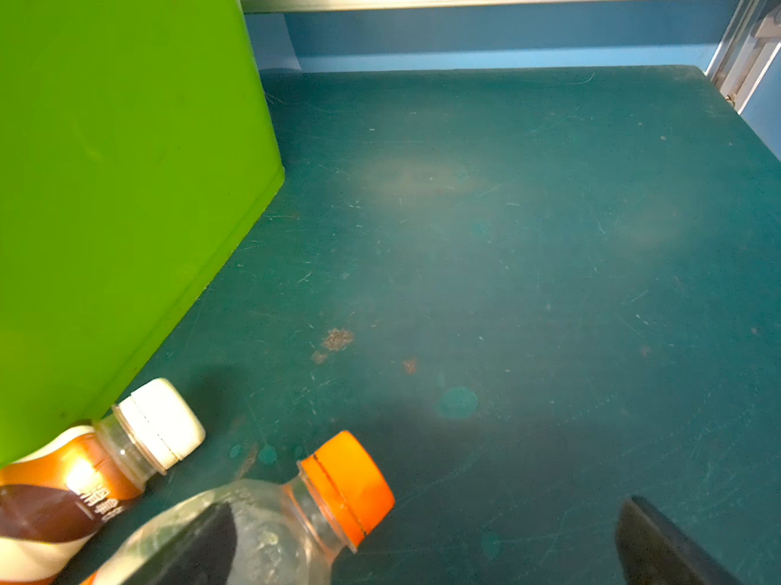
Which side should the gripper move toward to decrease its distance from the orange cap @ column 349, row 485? left
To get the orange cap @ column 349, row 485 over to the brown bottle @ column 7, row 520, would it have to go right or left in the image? left
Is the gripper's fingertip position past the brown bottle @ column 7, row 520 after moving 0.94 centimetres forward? nope
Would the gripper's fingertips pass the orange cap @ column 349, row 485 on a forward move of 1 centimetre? nope
